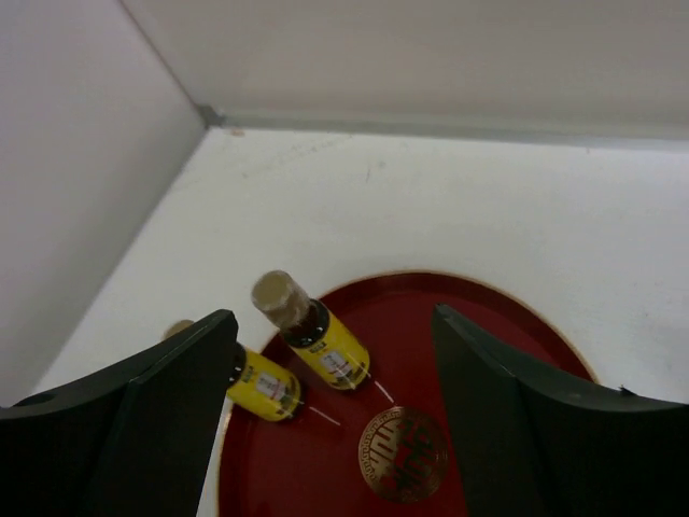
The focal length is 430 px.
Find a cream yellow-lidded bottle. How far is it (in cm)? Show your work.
Location: (319, 338)
Edge pixels: (293, 348), (330, 311)
Size in the image = √((330 - 293)² + (348 - 311)²) = 52 px
Physical size ≈ 3.5 cm
Distance from the camera = focal length · physical size / size in the image = 430 · 3.5 / 52 = 28.9 cm
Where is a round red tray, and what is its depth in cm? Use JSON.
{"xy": [295, 467], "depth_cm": 34.7}
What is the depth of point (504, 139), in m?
0.461
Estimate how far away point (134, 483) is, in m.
0.080
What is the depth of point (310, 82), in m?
0.551
